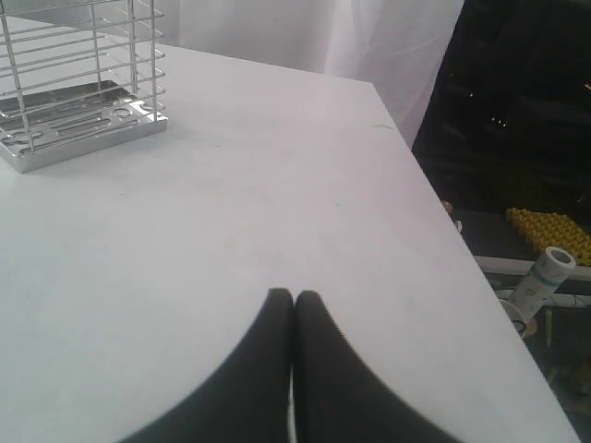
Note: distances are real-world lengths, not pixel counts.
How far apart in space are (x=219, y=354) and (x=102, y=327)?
0.076 meters

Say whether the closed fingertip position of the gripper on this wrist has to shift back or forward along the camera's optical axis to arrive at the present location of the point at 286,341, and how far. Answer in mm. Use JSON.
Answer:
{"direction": "back", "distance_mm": 29}

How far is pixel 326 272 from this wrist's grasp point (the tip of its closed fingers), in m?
0.244

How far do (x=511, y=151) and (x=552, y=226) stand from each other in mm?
374

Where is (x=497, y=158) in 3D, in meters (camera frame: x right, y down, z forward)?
(0.841, -0.179, 1.900)

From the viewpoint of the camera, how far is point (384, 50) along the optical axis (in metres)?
0.748

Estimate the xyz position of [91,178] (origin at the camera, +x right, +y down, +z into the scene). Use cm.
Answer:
(-18.1, -2.0, 40.9)

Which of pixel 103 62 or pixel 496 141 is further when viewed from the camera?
pixel 496 141

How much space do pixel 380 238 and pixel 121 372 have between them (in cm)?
23.8

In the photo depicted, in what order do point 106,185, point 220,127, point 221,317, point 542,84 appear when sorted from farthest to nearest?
point 542,84 > point 220,127 > point 106,185 > point 221,317

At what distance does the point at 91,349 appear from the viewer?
0.905 ft

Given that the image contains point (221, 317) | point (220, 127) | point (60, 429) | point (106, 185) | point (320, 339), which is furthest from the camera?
point (220, 127)

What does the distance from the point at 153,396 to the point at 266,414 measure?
0.224 meters

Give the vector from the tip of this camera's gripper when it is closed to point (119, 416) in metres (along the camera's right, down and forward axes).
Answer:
(-0.096, 0.082, 0.127)

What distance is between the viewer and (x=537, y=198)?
1873 mm

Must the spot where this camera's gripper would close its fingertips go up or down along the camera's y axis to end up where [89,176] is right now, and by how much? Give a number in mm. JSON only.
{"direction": "up", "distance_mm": 56}

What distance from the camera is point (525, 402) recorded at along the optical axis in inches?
11.67

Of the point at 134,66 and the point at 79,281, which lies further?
the point at 134,66

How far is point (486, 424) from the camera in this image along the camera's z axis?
0.913ft

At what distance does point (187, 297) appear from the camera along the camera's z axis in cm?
32.0

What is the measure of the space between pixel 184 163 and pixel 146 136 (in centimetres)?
6.2

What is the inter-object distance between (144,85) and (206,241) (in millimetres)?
289

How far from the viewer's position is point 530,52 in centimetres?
163.4

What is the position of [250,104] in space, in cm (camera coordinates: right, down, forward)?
(-5.7, -12.7, 59.6)

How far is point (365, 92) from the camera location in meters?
0.702

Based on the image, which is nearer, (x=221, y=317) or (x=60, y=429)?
(x=60, y=429)

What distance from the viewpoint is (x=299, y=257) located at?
0.372 metres
